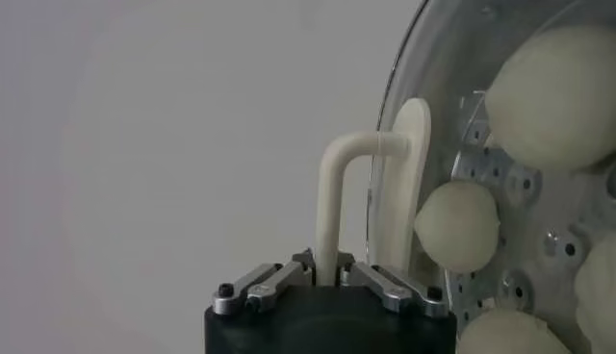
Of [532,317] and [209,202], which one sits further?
[209,202]

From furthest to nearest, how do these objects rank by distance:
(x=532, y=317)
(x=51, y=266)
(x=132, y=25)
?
1. (x=51, y=266)
2. (x=132, y=25)
3. (x=532, y=317)

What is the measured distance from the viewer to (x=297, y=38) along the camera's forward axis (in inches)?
19.05

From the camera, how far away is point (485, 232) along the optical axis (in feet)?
0.758

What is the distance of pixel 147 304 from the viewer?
0.548m

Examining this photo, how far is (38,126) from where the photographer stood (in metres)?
0.502

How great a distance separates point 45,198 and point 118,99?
0.209 meters

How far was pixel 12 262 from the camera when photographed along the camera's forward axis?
533 mm

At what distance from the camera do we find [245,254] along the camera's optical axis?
0.539m

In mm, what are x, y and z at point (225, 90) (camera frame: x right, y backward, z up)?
(-132, -497, 137)

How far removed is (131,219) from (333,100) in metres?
0.388

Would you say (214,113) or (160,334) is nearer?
(214,113)

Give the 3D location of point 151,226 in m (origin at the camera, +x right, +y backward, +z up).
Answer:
(-0.265, -0.529, -0.081)

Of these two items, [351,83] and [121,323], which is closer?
[351,83]

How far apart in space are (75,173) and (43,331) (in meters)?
0.287

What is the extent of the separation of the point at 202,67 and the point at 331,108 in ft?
0.692

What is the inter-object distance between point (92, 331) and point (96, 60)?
0.460 metres

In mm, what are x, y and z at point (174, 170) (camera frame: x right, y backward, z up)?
(-220, -516, 13)

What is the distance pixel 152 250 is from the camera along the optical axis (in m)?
0.535

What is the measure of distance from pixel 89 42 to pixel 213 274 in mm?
417

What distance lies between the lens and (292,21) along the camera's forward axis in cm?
48.0

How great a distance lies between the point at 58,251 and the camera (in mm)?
531

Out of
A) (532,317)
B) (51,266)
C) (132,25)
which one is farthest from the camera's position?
(51,266)
